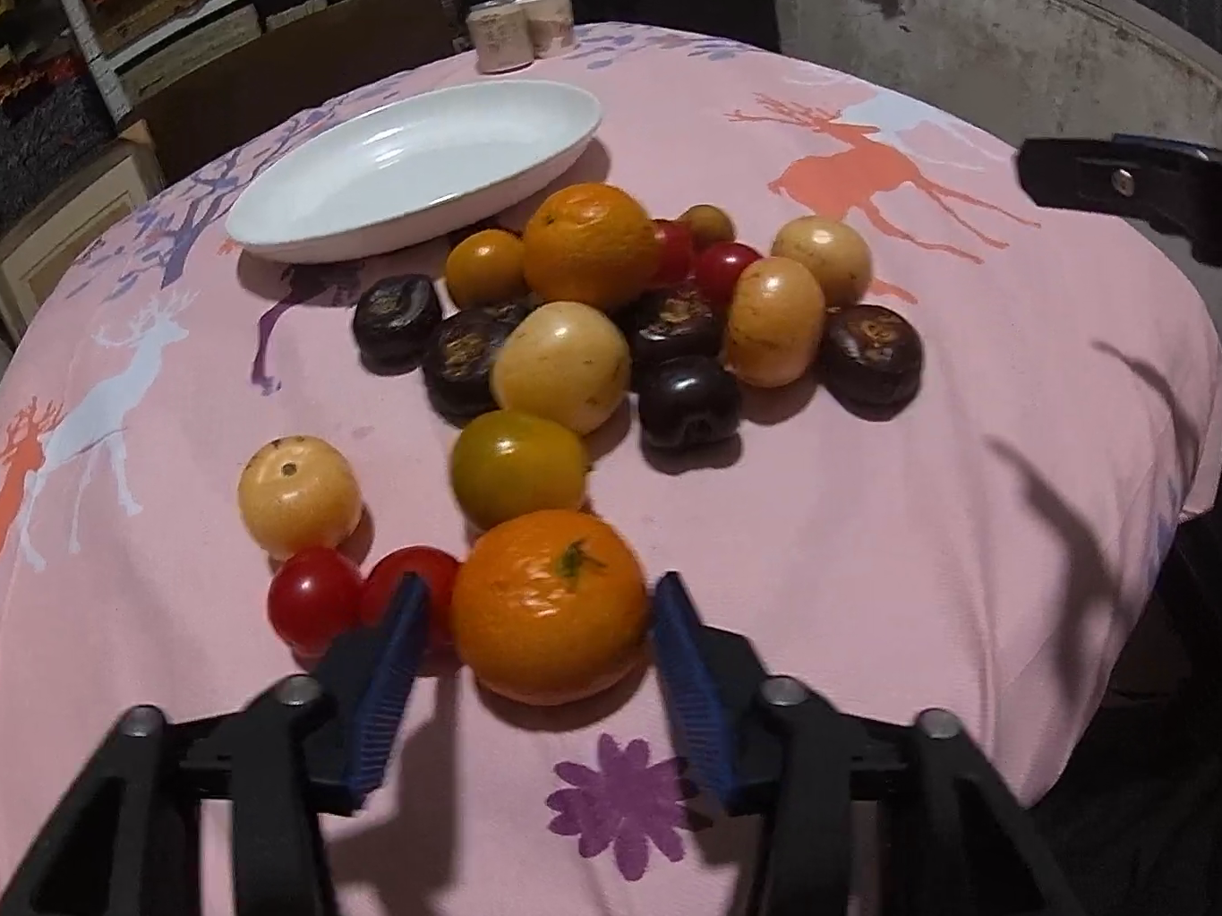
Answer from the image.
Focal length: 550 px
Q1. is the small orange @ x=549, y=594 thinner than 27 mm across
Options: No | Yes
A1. No

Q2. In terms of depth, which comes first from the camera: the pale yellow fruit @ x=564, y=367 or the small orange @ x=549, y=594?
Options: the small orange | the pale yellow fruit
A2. the small orange

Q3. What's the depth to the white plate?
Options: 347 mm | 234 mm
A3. 347 mm

